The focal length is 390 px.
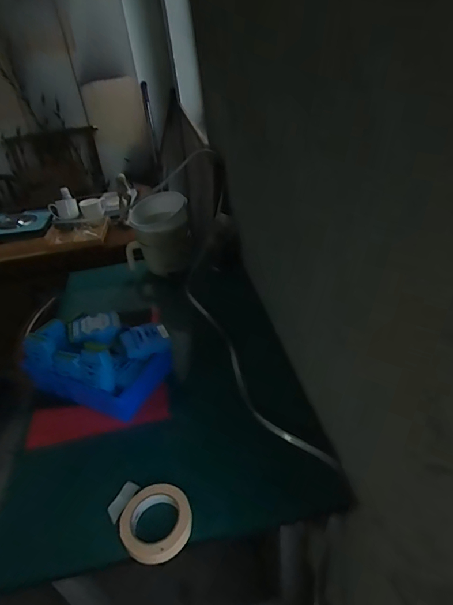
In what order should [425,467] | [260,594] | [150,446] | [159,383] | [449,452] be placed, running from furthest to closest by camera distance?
[260,594]
[159,383]
[150,446]
[425,467]
[449,452]

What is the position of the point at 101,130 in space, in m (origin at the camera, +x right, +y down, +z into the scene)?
(-0.828, -1.141, 2.601)

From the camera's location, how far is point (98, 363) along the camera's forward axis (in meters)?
0.775

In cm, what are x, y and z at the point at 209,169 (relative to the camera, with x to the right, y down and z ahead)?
(-5.7, -44.7, 131.8)

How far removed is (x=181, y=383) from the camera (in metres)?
0.864

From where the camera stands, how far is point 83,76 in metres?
2.375

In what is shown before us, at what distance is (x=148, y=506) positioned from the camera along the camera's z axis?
2.147ft

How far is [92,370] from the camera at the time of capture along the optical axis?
78.7 cm

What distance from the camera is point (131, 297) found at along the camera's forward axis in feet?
4.397

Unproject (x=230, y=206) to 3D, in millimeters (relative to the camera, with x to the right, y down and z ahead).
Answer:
(14, -316, 1290)

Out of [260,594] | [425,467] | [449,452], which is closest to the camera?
[449,452]

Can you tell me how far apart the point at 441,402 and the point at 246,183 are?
37.45 inches

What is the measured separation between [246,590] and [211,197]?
1.249 metres

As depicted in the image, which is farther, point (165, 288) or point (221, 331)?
point (165, 288)

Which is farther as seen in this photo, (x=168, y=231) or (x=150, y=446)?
(x=168, y=231)

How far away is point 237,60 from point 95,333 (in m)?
0.777

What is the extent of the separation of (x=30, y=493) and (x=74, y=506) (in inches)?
3.34

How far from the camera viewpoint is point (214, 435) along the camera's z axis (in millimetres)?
793

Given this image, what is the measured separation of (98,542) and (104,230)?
121.6cm

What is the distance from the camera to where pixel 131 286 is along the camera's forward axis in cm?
133.2

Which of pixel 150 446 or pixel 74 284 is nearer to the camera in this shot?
pixel 150 446

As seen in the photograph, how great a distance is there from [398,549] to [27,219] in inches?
66.95

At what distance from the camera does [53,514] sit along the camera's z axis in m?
0.643
